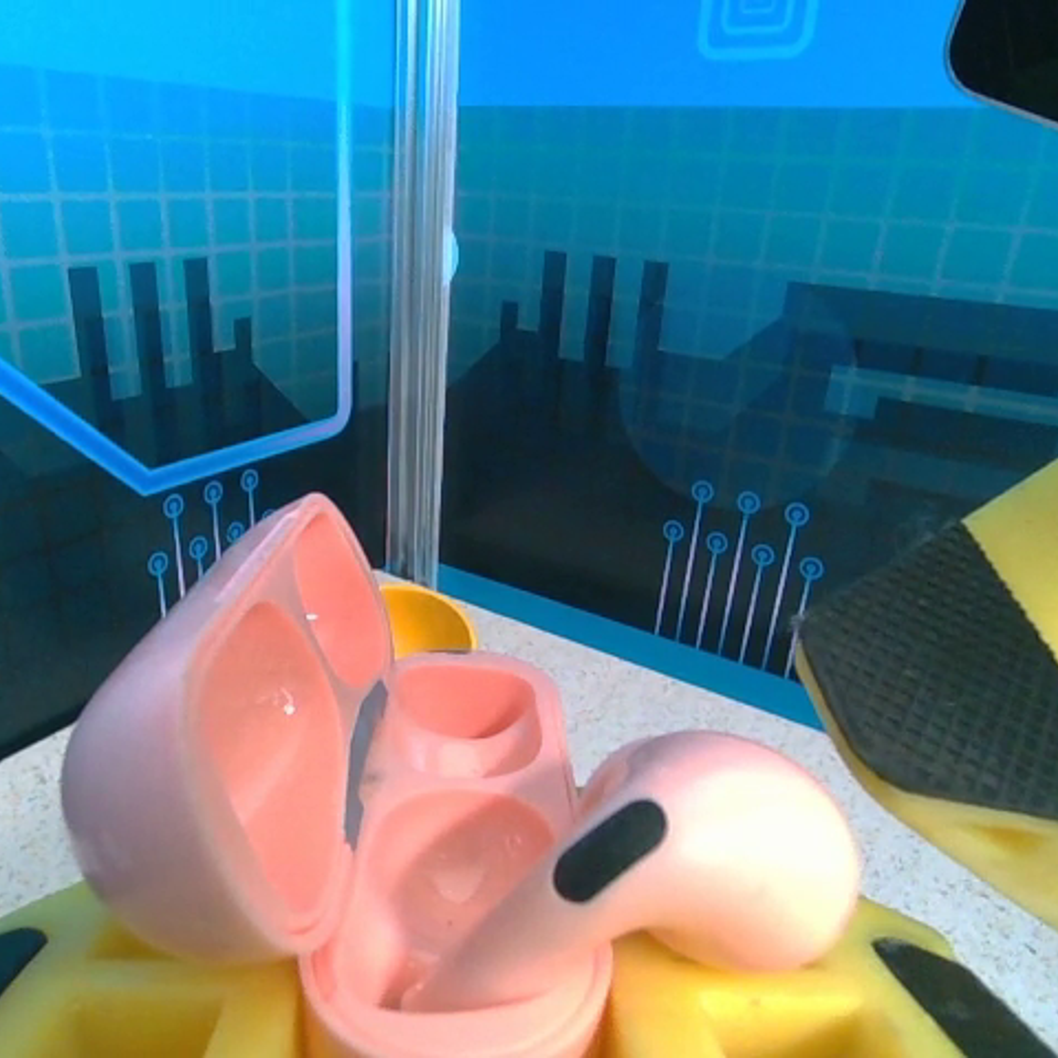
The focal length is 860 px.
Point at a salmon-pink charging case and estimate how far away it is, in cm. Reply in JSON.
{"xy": [258, 739], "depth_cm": 6.4}
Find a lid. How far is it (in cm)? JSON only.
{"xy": [206, 776], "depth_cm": 4.8}
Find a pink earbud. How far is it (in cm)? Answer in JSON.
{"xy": [715, 847], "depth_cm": 5.0}
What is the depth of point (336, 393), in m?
0.73
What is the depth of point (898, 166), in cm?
53.8
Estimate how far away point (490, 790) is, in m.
0.07
